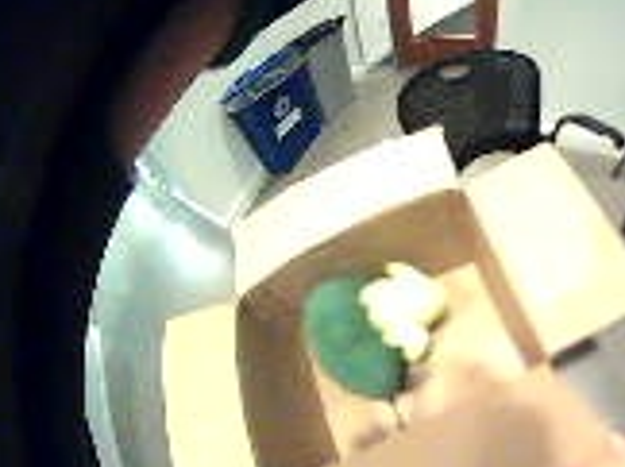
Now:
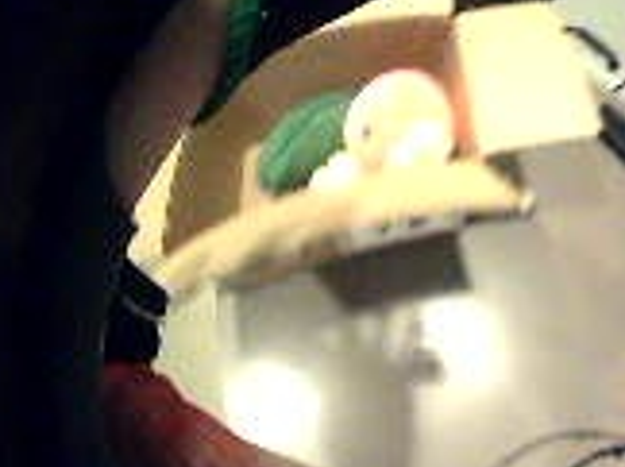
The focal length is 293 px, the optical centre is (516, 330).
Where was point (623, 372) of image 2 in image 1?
out of view
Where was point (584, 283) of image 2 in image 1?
out of view
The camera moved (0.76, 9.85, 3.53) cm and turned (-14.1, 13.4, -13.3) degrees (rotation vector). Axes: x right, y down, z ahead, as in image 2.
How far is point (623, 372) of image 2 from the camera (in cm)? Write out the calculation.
In image 1: out of view, so can't triangulate
Depth ≈ 41.2 cm
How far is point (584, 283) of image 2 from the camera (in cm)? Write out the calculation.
In image 1: out of view, so can't triangulate
Depth ≈ 39.8 cm
